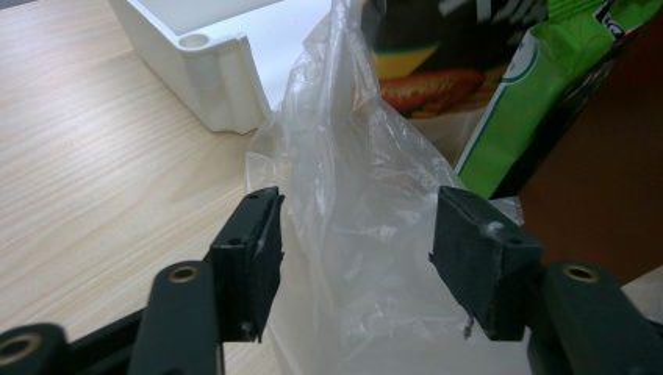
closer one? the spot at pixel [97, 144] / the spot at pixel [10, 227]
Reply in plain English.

Should be the spot at pixel [10, 227].

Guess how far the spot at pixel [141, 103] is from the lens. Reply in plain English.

Estimated at 0.269 metres.

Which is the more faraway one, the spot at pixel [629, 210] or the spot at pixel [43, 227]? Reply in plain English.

The spot at pixel [43, 227].

